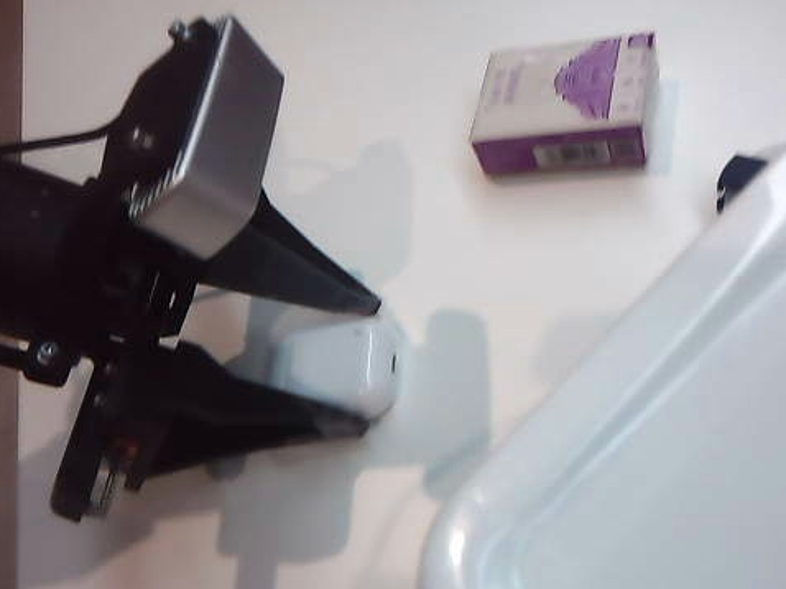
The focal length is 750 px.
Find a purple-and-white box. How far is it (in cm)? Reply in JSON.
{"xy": [564, 104], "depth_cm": 31.5}
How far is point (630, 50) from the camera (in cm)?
31.6
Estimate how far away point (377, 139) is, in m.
0.385
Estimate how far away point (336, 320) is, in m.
0.336
